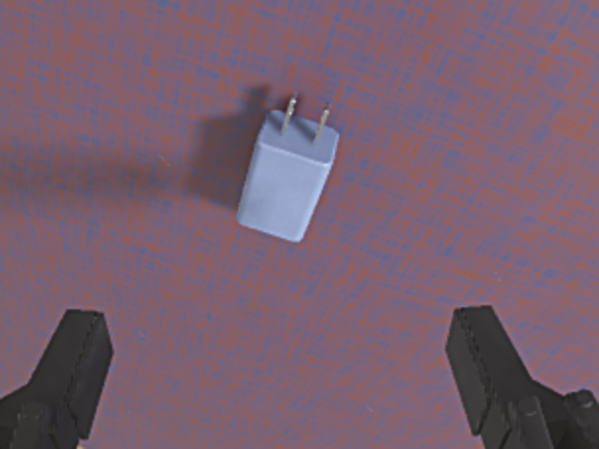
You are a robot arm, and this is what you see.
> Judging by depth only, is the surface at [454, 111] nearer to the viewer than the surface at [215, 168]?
yes
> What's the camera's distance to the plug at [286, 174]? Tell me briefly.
It's about 21.0 centimetres away.
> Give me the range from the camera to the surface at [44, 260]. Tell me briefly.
About 33.6 centimetres.
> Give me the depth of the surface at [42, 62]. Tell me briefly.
Roughly 22.2 centimetres from the viewpoint.
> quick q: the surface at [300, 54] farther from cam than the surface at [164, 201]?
no
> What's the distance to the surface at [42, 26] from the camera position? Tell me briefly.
Estimated at 20.9 centimetres.
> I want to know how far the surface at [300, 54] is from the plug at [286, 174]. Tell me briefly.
Around 4.5 centimetres, point to point.
